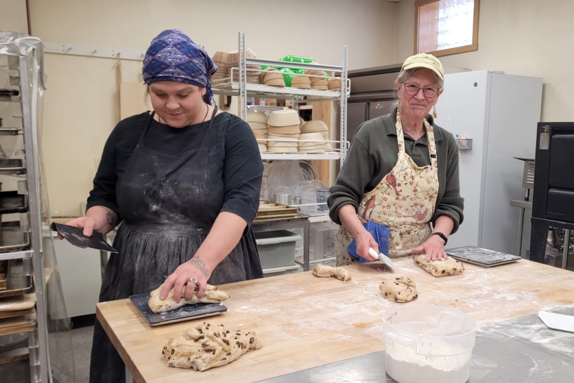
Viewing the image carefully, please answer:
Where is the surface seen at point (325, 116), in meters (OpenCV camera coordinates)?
(0.42, -0.82, 5.08)

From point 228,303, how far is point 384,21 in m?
4.82

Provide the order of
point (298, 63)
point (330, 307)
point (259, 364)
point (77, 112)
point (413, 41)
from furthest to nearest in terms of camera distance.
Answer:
point (413, 41)
point (77, 112)
point (298, 63)
point (330, 307)
point (259, 364)

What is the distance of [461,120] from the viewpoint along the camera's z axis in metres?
4.02

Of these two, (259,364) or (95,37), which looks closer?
(259,364)

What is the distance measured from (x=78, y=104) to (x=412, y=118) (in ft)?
9.64

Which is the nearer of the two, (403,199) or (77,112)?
(403,199)

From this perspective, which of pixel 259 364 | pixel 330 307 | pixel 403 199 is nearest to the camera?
pixel 259 364

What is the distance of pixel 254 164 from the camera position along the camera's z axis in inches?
61.8

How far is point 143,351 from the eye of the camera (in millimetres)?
1055

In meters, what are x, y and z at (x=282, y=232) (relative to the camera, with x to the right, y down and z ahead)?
(-0.04, 0.31, 3.55)

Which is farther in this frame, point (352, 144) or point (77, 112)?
point (77, 112)

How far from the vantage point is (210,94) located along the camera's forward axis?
1702mm

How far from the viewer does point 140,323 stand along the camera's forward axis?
1214mm

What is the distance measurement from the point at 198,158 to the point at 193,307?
52 cm

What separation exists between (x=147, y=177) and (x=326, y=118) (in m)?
3.71

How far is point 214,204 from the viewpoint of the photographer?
156 centimetres

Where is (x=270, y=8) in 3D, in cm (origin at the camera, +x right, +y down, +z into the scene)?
(-16, -182, 465)

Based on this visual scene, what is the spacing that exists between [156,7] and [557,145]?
3.38m

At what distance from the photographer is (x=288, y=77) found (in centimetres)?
343

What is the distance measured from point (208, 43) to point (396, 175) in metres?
2.95

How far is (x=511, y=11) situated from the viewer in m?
4.24

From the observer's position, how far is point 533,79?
394 centimetres
